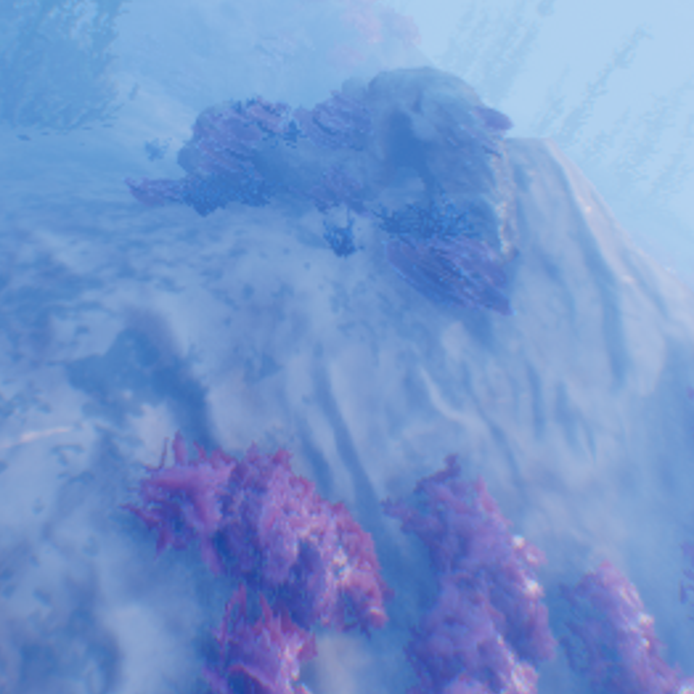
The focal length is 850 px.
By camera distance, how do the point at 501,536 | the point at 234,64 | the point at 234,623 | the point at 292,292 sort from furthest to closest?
the point at 234,64 → the point at 292,292 → the point at 501,536 → the point at 234,623

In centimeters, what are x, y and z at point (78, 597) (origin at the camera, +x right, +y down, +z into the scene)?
(-237, 208, 781)

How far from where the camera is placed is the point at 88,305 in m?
10.4

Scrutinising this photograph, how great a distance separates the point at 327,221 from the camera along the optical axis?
12280mm

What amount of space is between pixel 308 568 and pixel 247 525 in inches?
27.0

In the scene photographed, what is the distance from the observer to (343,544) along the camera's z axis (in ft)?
30.4

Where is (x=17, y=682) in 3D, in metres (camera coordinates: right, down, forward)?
(-2.65, 2.57, 7.26)

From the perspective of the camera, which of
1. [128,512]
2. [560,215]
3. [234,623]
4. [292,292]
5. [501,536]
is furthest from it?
[560,215]

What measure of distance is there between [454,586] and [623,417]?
408cm

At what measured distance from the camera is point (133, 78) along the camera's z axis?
22283 millimetres

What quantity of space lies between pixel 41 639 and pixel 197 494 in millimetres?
1776

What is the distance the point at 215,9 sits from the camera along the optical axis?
24.2 meters

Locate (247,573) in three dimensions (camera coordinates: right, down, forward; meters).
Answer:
(-0.97, 2.01, 8.47)

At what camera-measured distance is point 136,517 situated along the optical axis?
8.50 meters

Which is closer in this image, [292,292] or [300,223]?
[292,292]

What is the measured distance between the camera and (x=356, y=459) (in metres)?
10.3

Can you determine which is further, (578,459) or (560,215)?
(560,215)

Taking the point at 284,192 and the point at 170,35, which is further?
the point at 170,35

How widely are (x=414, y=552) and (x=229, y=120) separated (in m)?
6.73

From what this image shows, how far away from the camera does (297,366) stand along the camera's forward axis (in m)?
10.5

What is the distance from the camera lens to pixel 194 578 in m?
8.30

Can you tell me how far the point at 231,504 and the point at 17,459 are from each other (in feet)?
7.13

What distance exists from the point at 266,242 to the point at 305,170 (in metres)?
1.93
